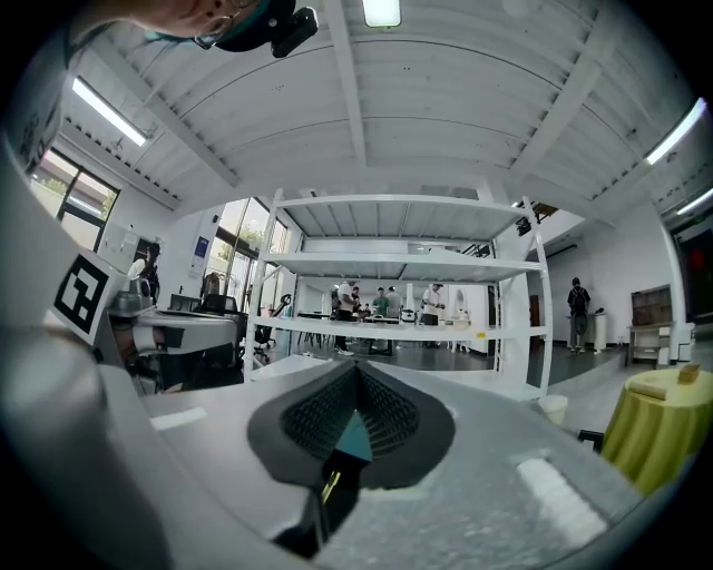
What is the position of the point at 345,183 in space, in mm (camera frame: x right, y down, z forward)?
(-119, -1104, 1782)

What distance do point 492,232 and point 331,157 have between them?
1.868 m

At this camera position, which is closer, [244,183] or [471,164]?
[471,164]

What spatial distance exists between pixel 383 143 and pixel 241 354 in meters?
2.628

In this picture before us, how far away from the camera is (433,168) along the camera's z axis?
1538 mm

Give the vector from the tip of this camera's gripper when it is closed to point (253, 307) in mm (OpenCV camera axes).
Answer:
(-641, 131, 848)

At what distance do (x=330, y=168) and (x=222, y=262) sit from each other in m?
4.160

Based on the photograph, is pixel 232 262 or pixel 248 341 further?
pixel 232 262

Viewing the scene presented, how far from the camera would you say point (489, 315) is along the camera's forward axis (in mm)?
2784

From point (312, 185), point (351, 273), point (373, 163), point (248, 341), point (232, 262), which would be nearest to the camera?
point (248, 341)

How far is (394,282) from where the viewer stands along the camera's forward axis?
58.04 inches

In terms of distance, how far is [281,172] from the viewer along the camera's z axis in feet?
6.170

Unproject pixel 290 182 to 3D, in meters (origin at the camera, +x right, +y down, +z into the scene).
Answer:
(-0.843, -1.236, 1.891)

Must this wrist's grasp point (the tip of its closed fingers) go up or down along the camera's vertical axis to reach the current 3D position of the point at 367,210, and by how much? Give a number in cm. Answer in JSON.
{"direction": "up", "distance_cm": 54.8}

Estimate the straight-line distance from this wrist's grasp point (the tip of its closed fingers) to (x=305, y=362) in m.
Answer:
1.402

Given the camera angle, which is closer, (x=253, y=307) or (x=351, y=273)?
(x=253, y=307)

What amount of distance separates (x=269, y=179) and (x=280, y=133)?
71.1 cm

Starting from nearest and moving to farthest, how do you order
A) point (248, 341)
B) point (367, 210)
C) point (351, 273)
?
point (248, 341) → point (367, 210) → point (351, 273)

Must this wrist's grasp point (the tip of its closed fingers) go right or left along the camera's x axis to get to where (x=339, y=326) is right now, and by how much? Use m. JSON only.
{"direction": "left", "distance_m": 0.084}

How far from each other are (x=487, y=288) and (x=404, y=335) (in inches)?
121.19

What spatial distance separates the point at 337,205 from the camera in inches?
44.67

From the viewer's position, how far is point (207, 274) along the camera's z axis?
3469 mm

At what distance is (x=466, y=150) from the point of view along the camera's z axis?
1.377 meters

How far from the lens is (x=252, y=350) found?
0.919 metres

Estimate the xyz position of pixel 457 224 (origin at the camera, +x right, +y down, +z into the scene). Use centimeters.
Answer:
(81.3, -43.8, 119.8)

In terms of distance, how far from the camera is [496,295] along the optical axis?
4.259 feet

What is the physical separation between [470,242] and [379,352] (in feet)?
8.714
